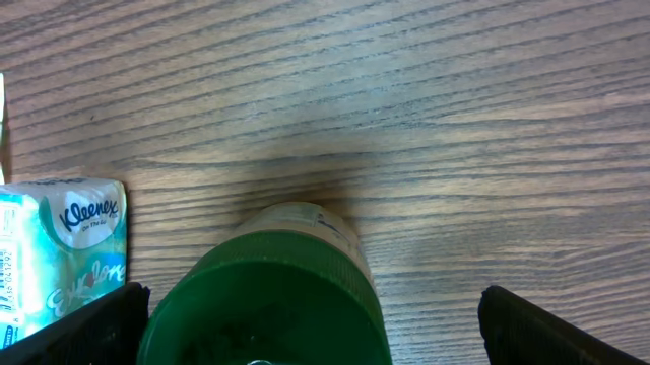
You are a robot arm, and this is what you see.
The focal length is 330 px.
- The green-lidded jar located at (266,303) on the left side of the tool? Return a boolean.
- true
